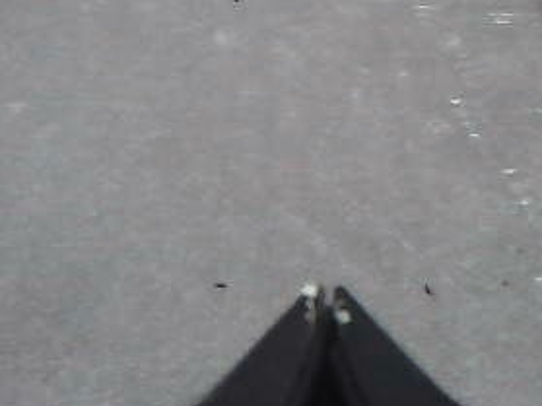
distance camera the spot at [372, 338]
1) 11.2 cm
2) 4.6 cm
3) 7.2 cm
1

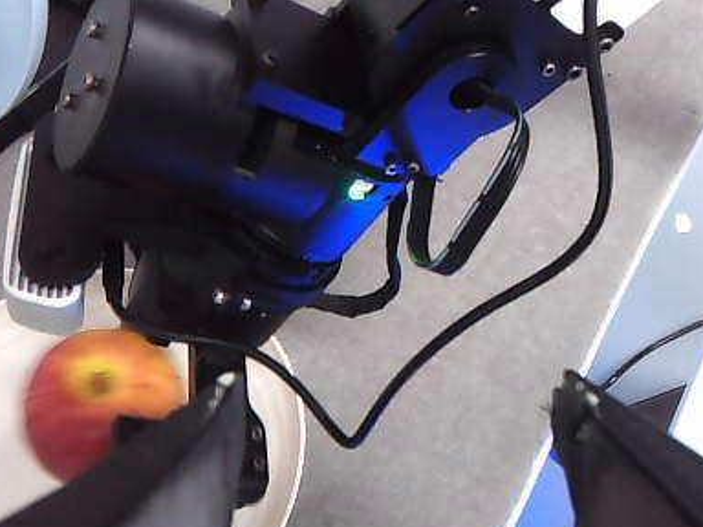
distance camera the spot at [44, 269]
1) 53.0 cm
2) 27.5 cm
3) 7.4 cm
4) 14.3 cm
2

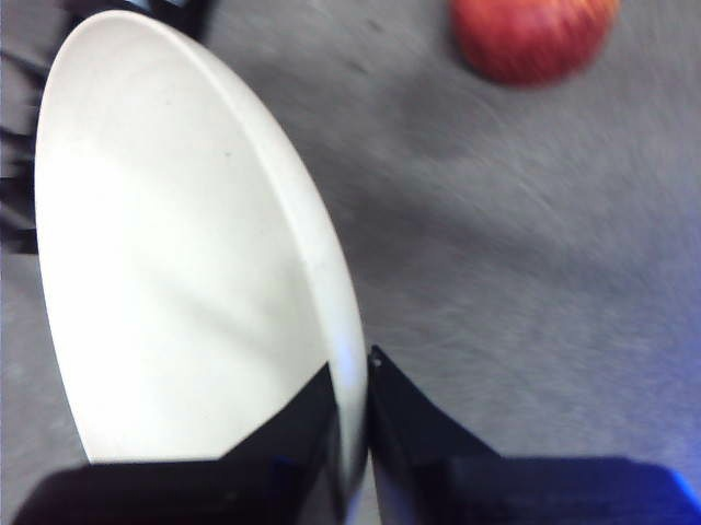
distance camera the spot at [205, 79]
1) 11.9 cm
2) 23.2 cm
1

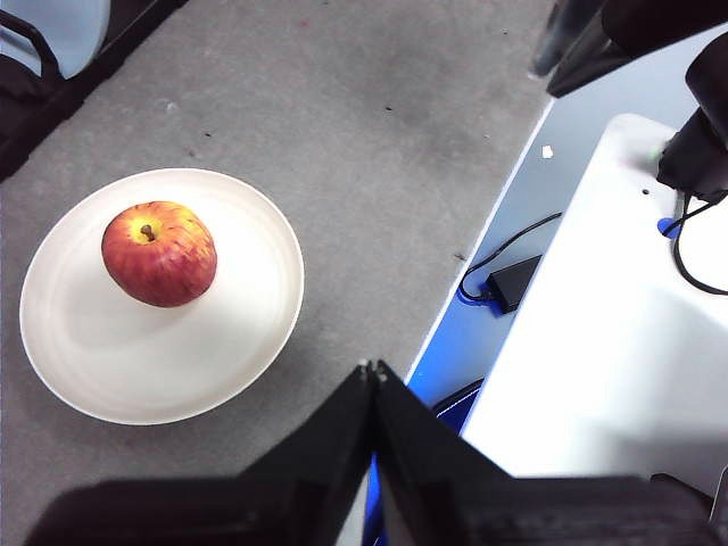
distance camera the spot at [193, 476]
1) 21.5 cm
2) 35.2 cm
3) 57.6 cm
2

